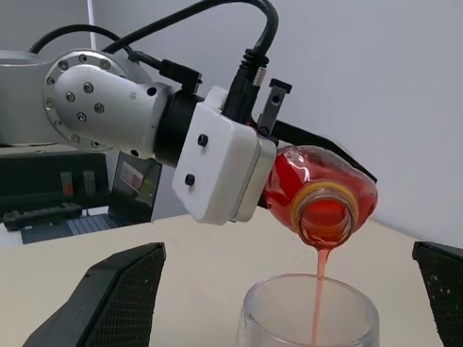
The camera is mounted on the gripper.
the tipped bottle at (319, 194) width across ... 5 cm.
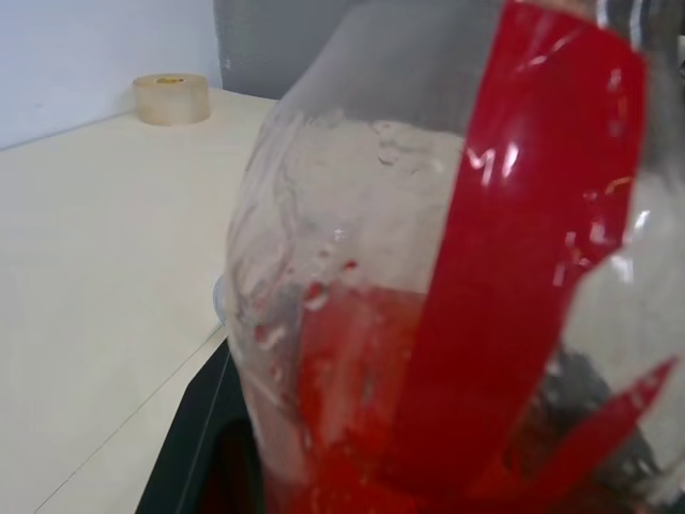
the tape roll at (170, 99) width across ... 11 cm.
